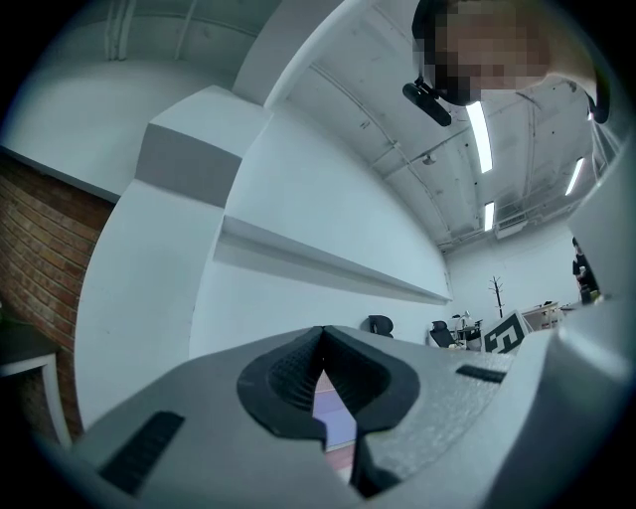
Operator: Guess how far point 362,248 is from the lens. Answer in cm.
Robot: It's about 109.8cm away.
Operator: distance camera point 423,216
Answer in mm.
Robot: That's 2825mm.
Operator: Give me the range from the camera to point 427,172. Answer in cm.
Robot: Roughly 208.4cm from the viewpoint.
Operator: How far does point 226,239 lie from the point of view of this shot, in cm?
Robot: I'd estimate 66.5cm.
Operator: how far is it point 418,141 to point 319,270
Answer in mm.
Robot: Straight line: 2336mm.
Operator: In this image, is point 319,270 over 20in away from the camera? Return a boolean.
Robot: True
